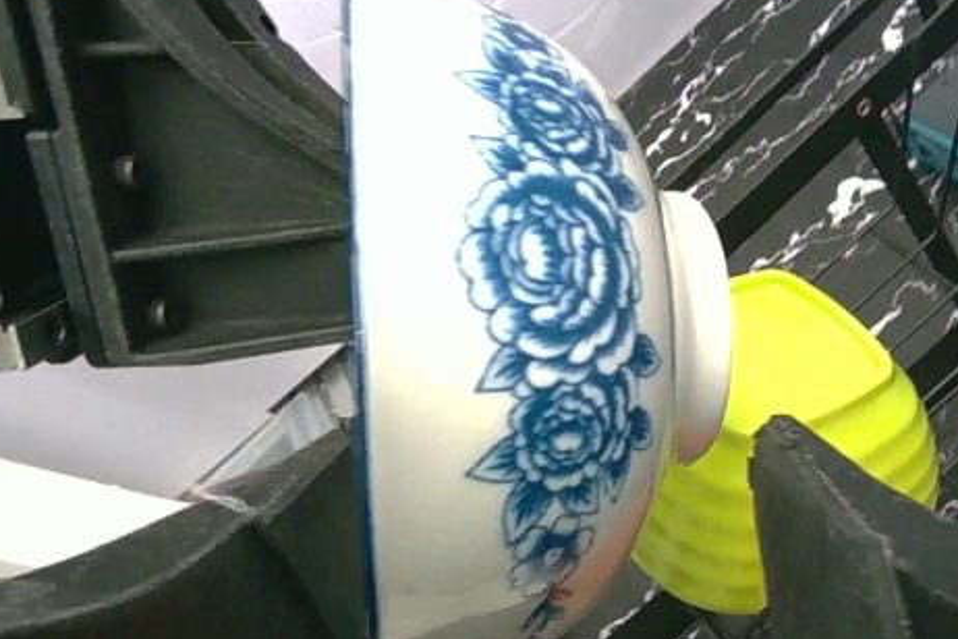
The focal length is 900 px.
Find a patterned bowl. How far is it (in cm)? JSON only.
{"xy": [538, 270], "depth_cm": 10.6}
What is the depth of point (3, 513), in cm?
42.4
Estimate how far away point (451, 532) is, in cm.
10.3
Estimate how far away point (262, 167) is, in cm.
18.1
